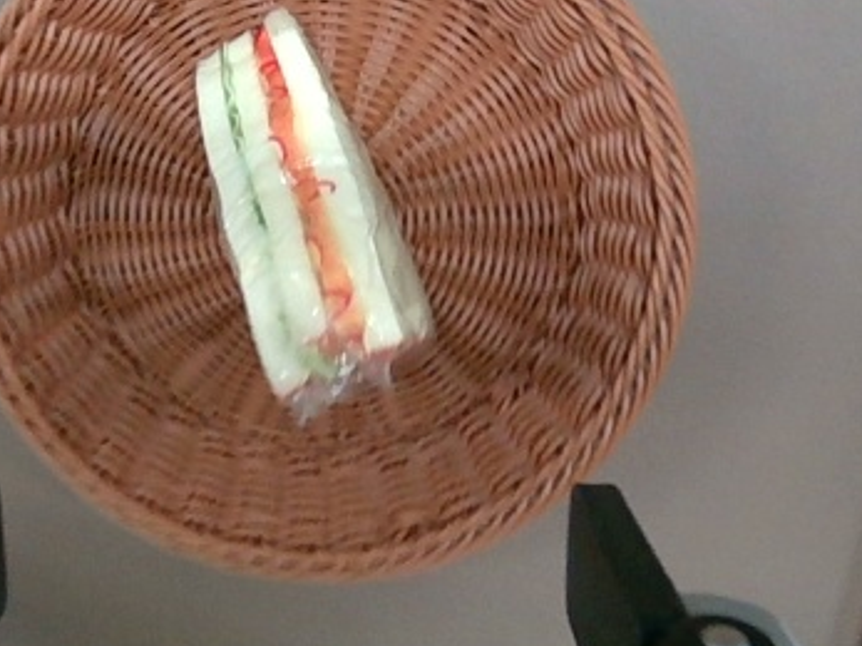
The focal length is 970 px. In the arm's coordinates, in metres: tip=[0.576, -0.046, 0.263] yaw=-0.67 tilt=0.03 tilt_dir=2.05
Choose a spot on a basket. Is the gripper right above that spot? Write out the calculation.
Basket: at (113, 55)
Going straight down, the gripper lands at: (336, 280)
Gap right in the picture ≈ -0.096 m
Gap up in the picture ≈ 0.072 m
Picture right, in the arm's axes = (cos(yaw), sin(yaw)) = (cos(-0.67), sin(-0.67)) = (0.784, -0.621)
Picture up, in the arm's axes = (-sin(yaw), cos(yaw)) = (0.621, 0.784)
Move = gap right × picture right + gap up × picture up = -0.096 × (0.784, -0.621) + 0.072 × (0.621, 0.784) = (-0.031, 0.116) m
Goal = tip + move = (0.576, -0.046) + (-0.031, 0.116) = (0.545, 0.070) m
Distance to move = √((-0.031)² + 0.116²) = 0.120 m
Lined up (within 0.02 m)? 0.120 ≥ 0.02, so no
